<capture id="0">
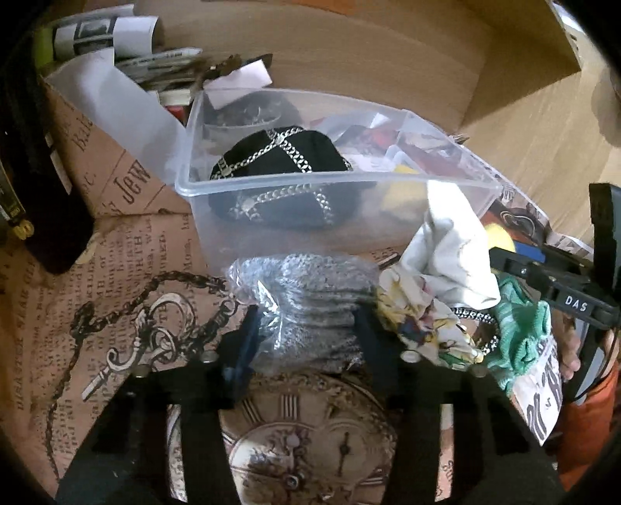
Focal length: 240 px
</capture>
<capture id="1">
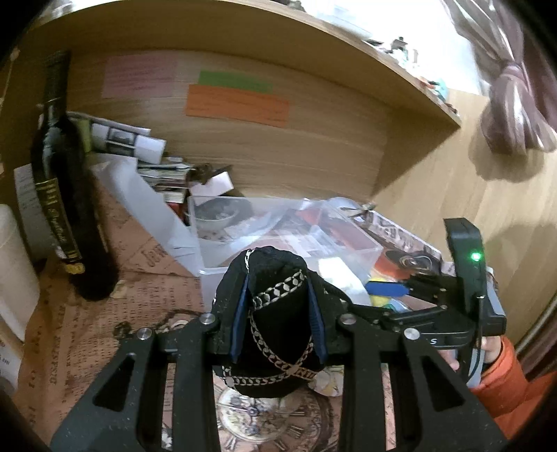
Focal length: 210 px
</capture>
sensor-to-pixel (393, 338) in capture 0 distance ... 8.4 cm
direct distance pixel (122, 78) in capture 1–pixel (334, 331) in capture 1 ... 45.6 cm
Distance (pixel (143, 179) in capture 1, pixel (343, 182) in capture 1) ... 46.6 cm
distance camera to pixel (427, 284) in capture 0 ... 13.2 cm
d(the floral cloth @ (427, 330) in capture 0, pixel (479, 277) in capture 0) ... 5.6 cm
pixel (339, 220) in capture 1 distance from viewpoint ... 37.1 cm
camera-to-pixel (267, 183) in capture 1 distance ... 46.6 cm
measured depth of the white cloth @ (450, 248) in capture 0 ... 12.4 cm
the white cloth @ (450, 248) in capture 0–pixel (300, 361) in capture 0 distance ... 10.5 cm
